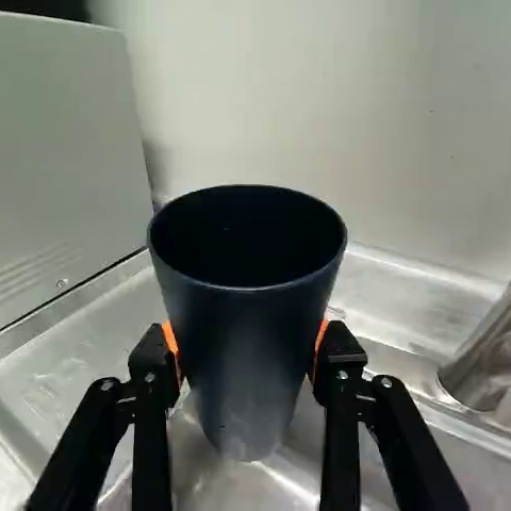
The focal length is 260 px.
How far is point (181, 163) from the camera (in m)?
0.444
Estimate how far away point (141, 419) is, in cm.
10.4
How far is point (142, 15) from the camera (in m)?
0.352
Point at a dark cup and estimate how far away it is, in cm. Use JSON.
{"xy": [247, 256], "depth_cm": 16.1}
